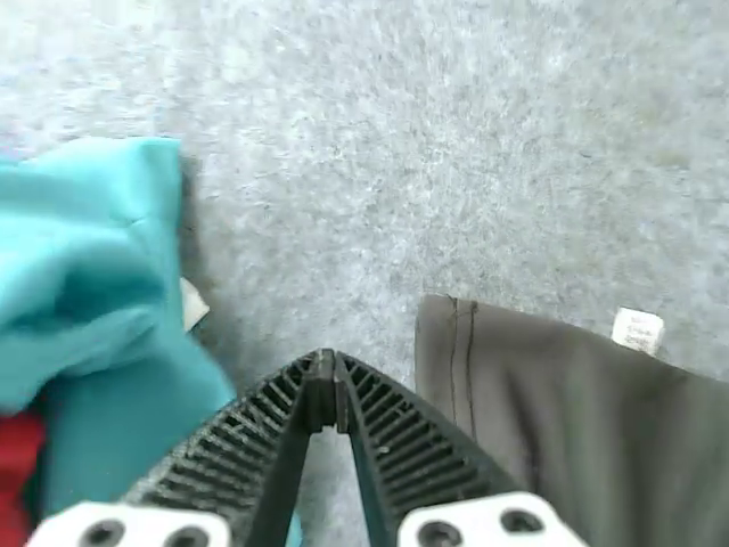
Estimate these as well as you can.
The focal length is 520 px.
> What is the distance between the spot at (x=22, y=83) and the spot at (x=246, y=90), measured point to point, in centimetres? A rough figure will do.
Approx. 10 centimetres
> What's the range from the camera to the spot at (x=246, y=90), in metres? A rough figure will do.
Approx. 0.22 metres
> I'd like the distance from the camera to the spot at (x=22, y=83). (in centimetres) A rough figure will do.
Approx. 23 centimetres
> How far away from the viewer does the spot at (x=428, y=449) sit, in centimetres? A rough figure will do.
Approx. 9 centimetres
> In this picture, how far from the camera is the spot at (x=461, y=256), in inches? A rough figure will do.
Approx. 8 inches
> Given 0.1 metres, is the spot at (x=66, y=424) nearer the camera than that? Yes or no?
No
